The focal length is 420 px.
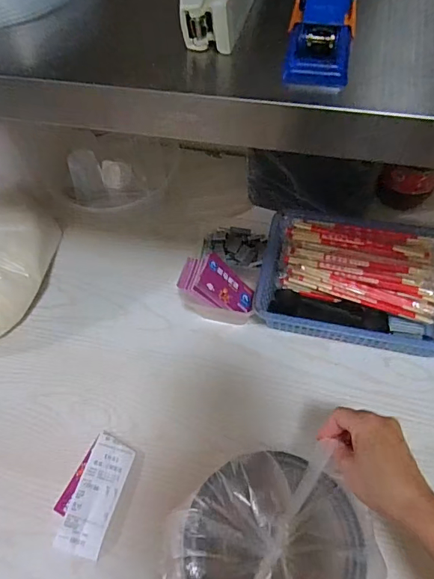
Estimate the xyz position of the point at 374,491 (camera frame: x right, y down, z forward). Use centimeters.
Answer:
(12.9, 16.6, 34.8)

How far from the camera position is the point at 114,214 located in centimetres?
72.5

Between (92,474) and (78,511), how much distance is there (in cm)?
4.1

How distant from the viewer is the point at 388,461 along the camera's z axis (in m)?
0.359

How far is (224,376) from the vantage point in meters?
0.585

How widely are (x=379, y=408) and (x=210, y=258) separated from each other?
0.297 metres

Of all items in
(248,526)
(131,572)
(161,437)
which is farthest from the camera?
(161,437)

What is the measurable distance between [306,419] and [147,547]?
0.239 m

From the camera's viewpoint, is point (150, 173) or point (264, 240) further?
point (150, 173)

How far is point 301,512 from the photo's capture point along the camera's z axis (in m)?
0.390

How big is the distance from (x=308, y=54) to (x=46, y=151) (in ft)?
1.750

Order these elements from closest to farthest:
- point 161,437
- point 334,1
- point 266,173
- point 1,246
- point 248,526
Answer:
point 334,1, point 248,526, point 161,437, point 1,246, point 266,173

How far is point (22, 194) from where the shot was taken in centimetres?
68.1

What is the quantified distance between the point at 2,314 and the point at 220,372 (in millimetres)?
318

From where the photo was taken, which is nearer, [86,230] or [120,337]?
[120,337]

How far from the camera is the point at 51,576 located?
1.534 ft

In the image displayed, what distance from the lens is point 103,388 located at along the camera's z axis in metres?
0.586

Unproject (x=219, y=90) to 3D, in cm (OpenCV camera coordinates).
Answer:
(0.2, -14.2, 30.3)

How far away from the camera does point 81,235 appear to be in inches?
28.05

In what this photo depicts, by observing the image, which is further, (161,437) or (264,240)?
(264,240)

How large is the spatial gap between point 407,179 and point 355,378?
0.323 m

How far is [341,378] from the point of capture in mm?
566

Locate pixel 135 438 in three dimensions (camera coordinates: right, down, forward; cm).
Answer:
(-10.5, 19.1, 54.3)
